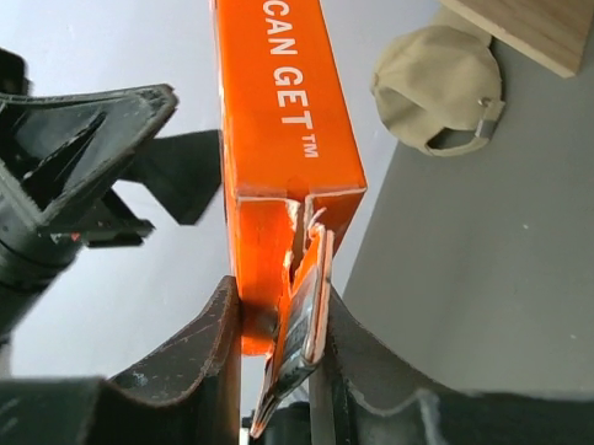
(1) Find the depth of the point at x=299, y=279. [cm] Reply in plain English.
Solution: In camera coordinates, the point at x=299, y=279 has a depth of 8.9cm.
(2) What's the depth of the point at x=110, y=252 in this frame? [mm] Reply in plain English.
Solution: From the viewpoint of this photo, the point at x=110, y=252 is 731mm away.
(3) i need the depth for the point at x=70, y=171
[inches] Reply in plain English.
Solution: The distance between the lens and the point at x=70, y=171 is 8.8in.
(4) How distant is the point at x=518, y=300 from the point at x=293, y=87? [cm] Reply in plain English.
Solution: Between the point at x=293, y=87 and the point at x=518, y=300, the distance is 40.6cm.
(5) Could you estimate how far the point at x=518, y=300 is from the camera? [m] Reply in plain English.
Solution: The point at x=518, y=300 is at a depth of 0.438m.
